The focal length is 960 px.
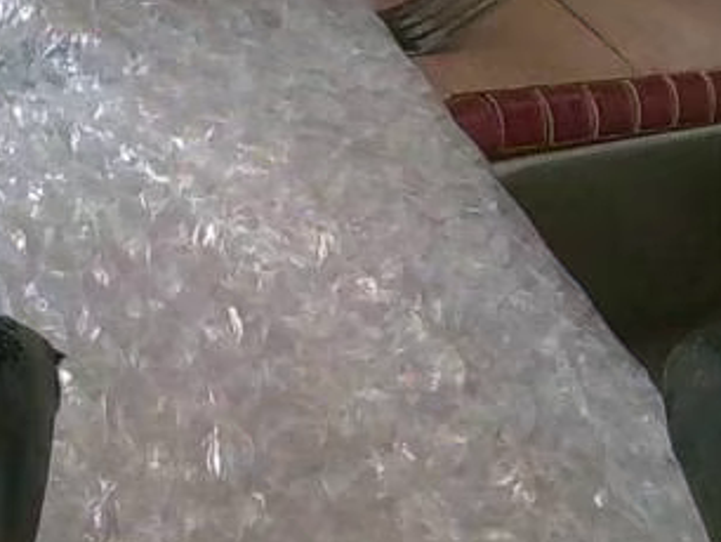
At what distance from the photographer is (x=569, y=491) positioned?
144mm

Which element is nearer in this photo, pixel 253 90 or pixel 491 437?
pixel 491 437

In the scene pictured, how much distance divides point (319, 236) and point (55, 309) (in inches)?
1.91

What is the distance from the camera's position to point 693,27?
1.190ft

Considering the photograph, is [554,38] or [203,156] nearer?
[203,156]

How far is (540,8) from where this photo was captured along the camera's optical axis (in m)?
0.344

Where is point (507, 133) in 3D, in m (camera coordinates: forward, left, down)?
(0.281, -0.042, -0.040)

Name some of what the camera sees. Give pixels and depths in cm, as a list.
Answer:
- bubble wrap (184, 357): 14.9 cm

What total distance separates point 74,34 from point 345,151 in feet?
0.213

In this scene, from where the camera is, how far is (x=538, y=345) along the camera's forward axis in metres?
0.163

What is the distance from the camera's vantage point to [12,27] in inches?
7.86

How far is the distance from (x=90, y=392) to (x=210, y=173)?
5.6 cm

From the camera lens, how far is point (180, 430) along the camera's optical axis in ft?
0.456

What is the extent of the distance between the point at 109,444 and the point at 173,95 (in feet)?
0.281

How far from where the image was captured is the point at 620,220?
335 millimetres

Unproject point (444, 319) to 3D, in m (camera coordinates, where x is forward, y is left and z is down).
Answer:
(0.164, -0.014, 0.008)

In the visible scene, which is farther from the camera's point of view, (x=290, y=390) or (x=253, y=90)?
(x=253, y=90)

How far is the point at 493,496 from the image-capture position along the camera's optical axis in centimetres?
14.1
